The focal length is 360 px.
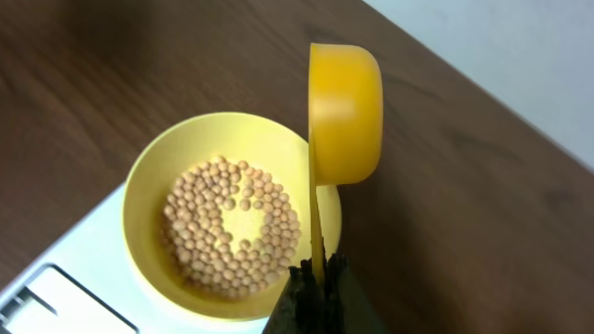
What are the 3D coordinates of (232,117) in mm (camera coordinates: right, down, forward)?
(-39, -30, 220)

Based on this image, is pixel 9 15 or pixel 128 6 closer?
pixel 9 15

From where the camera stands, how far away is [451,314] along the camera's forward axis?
0.975ft

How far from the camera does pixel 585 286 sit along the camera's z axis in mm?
357

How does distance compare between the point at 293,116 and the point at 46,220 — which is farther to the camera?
the point at 293,116

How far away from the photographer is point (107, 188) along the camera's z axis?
0.860 feet

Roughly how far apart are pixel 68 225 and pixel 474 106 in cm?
42.8

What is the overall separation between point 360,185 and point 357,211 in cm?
2.7

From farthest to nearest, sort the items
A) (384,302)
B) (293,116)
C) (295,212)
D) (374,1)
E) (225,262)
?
(374,1)
(293,116)
(384,302)
(295,212)
(225,262)

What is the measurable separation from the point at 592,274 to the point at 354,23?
388 millimetres

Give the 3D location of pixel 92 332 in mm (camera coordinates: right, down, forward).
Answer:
(-117, 94, 205)

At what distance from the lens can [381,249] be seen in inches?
12.00

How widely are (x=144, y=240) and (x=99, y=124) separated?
0.132 meters

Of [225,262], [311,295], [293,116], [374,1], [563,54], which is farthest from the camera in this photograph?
[374,1]

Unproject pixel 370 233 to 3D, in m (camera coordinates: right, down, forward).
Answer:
(0.065, 0.058, 0.308)

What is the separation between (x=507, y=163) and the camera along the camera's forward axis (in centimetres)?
40.0

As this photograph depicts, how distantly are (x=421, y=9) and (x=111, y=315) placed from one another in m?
0.426

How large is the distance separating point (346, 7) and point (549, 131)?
0.301 metres

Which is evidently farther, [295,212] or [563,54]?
[563,54]

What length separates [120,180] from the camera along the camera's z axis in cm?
26.7

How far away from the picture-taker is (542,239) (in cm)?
36.7

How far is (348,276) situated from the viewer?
0.085 metres

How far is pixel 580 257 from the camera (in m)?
0.372
